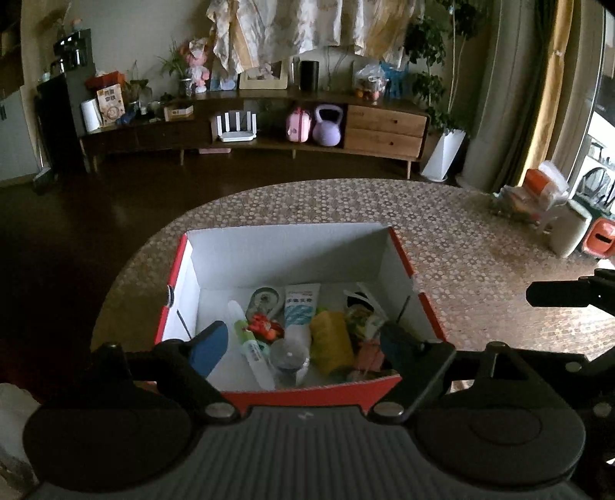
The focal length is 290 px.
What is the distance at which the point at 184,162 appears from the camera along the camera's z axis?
187.3cm

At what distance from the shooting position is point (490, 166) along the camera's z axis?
5.129 ft

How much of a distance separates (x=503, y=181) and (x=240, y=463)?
2.059 meters

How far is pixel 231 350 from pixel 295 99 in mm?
1616

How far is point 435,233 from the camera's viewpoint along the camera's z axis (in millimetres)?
561

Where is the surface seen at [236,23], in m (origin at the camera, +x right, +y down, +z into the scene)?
(-0.424, -1.469, 1.335)

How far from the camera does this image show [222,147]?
69.41 inches

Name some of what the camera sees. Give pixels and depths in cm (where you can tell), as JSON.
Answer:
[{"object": "red cardboard box", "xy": [308, 390], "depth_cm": 21.2}, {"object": "patterned table", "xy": [481, 249], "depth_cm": 53.0}, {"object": "low wooden sideboard", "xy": [384, 130], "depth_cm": 159.8}, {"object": "red toy", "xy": [263, 327], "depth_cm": 33.9}, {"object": "bin", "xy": [569, 230]}, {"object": "white tube", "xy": [302, 308], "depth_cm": 37.3}]

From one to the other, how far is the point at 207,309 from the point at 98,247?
1255 mm

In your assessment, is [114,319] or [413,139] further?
[413,139]

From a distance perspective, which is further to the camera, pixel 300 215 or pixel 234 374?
pixel 300 215

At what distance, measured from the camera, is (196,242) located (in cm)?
36.3

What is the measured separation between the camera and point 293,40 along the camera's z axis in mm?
1394

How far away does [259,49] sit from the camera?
1.503 metres

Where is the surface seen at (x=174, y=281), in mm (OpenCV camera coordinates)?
(-143, 28, 296)

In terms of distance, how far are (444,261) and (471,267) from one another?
0.061 metres

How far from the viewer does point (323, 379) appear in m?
0.317

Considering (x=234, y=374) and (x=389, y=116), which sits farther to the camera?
(x=389, y=116)
